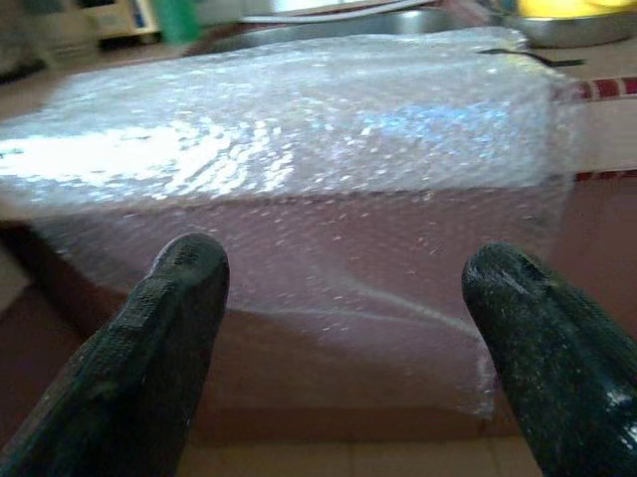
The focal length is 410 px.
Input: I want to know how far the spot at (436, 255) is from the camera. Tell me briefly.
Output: From the lens, the spot at (436, 255) is about 353 mm away.
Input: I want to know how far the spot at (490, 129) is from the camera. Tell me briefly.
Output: From the lens, the spot at (490, 129) is about 290 mm away.
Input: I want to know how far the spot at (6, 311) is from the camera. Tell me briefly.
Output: From the lens, the spot at (6, 311) is about 472 mm away.
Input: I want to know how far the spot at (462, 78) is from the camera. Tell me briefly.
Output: From the lens, the spot at (462, 78) is about 305 mm away.
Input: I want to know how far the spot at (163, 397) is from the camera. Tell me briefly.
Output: From the lens, the spot at (163, 397) is about 65 mm away.
